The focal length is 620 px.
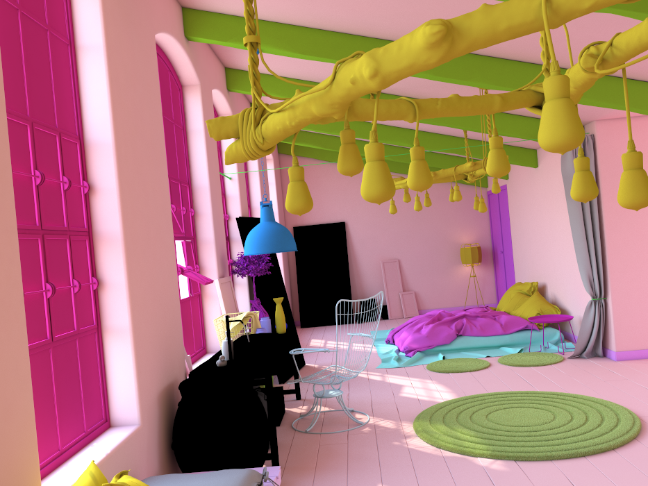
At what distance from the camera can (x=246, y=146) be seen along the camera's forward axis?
234 centimetres

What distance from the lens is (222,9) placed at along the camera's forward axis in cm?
581

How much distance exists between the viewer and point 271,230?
5794 millimetres

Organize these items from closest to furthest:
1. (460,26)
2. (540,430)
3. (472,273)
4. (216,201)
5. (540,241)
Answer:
(460,26)
(540,430)
(216,201)
(540,241)
(472,273)

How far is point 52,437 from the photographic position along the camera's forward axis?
10.5ft

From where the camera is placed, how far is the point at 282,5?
546cm

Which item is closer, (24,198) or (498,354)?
(24,198)

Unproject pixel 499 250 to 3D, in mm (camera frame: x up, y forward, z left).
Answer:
(-154, 12929, -3686)

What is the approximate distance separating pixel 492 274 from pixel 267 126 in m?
12.0

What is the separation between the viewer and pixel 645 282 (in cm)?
741

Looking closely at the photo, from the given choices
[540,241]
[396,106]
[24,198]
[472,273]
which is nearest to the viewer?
[396,106]

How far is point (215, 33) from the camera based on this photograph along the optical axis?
19.5 feet

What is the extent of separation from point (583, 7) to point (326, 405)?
5.73 meters

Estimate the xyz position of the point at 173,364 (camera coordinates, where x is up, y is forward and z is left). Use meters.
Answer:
(-0.92, 4.64, 1.13)

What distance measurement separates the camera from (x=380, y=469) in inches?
182

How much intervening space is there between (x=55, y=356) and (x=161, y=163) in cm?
194

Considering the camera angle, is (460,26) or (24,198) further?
(24,198)

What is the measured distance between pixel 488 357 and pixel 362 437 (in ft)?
11.5

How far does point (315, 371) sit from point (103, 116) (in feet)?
17.9

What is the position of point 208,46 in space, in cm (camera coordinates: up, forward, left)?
(225, 706, 131)

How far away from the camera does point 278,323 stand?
6.63m

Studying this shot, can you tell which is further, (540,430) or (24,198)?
(540,430)

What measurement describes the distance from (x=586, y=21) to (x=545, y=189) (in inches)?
201
